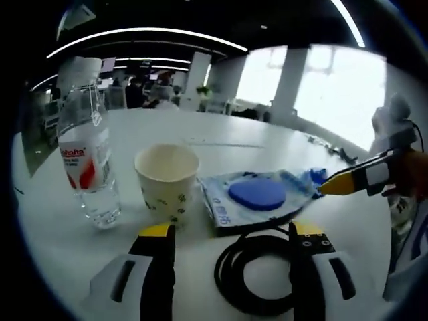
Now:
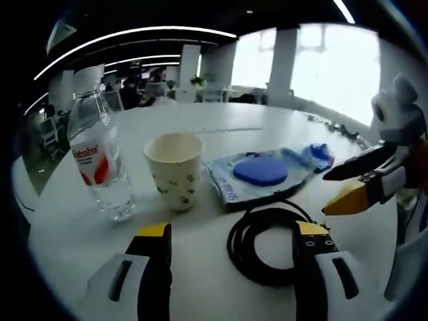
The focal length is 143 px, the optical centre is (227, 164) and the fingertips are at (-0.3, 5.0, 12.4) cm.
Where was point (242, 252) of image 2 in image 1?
[230, 280]
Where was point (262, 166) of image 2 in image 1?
[259, 188]
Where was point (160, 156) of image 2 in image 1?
[151, 171]
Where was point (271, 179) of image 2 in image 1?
[268, 203]
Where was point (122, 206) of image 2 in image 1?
[108, 213]
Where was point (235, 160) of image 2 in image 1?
[231, 179]
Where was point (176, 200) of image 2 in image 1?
[164, 218]
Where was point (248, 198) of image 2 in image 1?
[242, 223]
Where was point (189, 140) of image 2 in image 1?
[185, 157]
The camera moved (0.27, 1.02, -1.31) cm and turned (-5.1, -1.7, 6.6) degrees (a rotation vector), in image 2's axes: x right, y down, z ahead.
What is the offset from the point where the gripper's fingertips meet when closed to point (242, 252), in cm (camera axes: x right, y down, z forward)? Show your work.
Match in image 1: (230, 280)
Lens distortion: too large to triangulate
Estimated depth ~ 12.2 cm
Right of the camera ~ 1.4 cm
Down from the camera ~ 8.7 cm
From the fingertips = (right, down, depth) - fingertips = (1.4, 8.7, 12.2) - (-0.3, 5.0, 12.4) = (1.7, 3.7, -0.2) cm
If I closed now, would that point be between the fingertips? no
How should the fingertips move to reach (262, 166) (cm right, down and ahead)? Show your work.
Match in image 1: (259, 188)
Lens distortion: small
With the camera's turn undone = (259, 188) rotated by (5.1, 1.7, -6.6) degrees = (265, 171)
Parallax in y = 171 - 166 = 5 px, too small to triangulate
Estimated depth ~ 25.4 cm
Right of the camera = (x - centre x) * depth / focal length = (262 - 227) * 25.4 / 143 = 6.2 cm
Down from the camera = (y - centre y) * depth / focal length = (166 - 164) * 25.4 / 143 = 0.4 cm
From the fingertips = (right, down, depth) - fingertips = (6.2, 0.4, 25.4) - (-0.3, 5.0, 12.4) = (6.5, -4.6, 13.0) cm
If I closed now, would that point be between the fingertips? no
